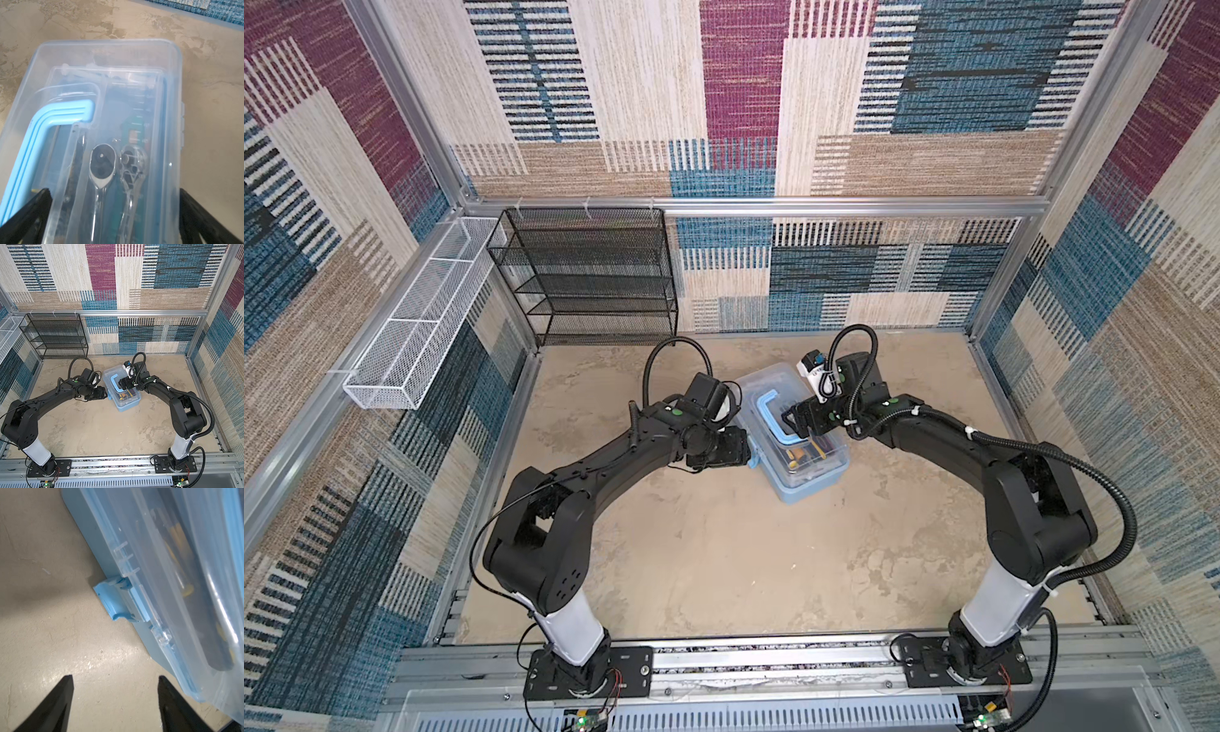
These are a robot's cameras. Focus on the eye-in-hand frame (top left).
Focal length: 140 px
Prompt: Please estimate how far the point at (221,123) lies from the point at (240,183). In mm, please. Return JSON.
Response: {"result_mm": 76}

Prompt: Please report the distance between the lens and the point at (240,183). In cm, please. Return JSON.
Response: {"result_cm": 18.7}

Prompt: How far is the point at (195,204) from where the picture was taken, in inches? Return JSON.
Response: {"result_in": 3.2}

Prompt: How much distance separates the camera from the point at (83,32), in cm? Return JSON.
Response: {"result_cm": 31.0}

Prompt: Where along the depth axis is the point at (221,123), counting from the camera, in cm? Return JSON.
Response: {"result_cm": 21.3}

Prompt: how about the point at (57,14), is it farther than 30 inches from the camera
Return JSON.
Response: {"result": false}

